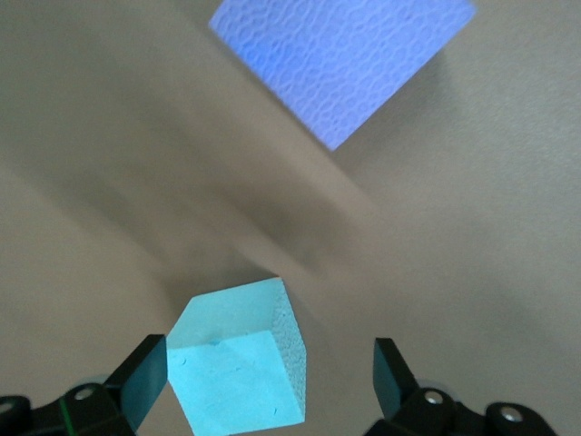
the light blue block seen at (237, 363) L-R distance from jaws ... 17 mm left.
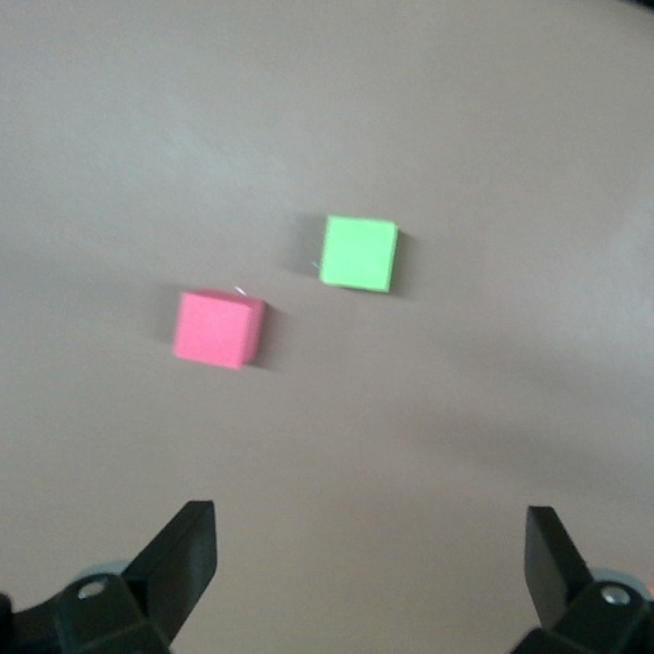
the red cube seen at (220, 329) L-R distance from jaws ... 157 mm left.
